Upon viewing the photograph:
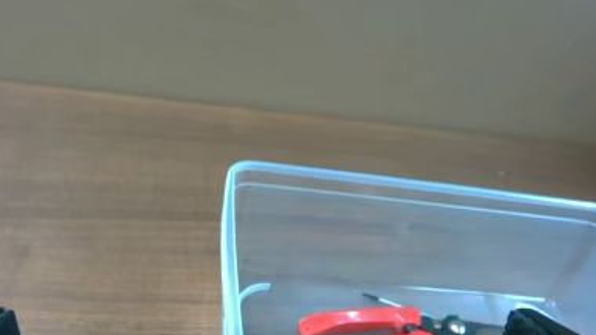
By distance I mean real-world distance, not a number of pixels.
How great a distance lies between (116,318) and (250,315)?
0.09 m

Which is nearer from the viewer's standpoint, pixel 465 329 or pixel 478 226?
pixel 465 329

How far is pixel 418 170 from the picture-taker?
0.61m

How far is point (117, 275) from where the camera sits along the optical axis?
36.6 centimetres

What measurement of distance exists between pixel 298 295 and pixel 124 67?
361 mm

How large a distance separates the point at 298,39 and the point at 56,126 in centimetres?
29.7

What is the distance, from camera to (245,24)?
0.59 metres

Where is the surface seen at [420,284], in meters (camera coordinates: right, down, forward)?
(0.102, 0.098, 0.434)

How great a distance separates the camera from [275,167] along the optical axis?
350mm

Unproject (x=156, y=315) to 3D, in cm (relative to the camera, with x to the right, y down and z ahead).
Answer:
(-9.7, 10.2, 34.4)

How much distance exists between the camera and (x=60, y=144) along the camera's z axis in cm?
48.7

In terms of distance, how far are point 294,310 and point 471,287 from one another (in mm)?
165

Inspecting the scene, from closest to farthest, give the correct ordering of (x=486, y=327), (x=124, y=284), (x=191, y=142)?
(x=124, y=284) < (x=486, y=327) < (x=191, y=142)

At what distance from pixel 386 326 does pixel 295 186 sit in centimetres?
12.0

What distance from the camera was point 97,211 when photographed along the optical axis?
0.42m

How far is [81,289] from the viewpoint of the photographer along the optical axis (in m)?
0.35

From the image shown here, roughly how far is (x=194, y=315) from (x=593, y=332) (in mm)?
313

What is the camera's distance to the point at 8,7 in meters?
0.53

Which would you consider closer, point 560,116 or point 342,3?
point 342,3

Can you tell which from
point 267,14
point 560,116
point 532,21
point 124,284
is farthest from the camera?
point 560,116

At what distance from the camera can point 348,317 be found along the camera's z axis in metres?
0.36

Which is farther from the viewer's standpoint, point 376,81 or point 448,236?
point 376,81

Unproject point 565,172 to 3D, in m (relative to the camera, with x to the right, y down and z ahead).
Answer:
(0.362, 0.006, 0.710)
